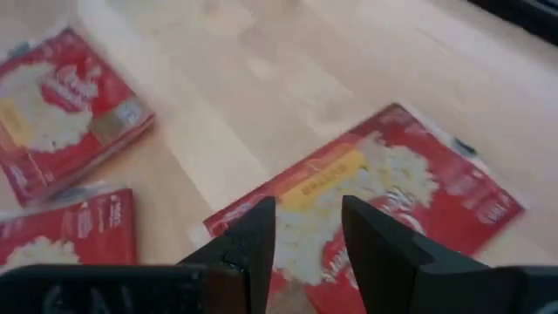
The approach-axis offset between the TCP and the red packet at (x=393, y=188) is 5.8 centimeters.
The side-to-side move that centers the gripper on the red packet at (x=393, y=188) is 5.8 centimeters right.
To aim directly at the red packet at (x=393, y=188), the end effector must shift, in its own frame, down.
